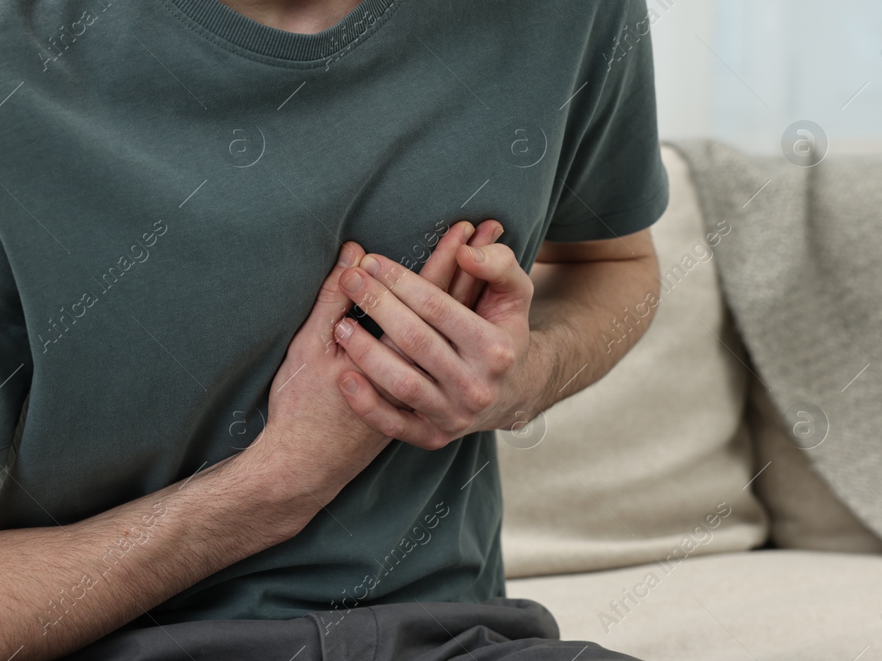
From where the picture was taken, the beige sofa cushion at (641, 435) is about one hundred sixty-seven centimetres away.
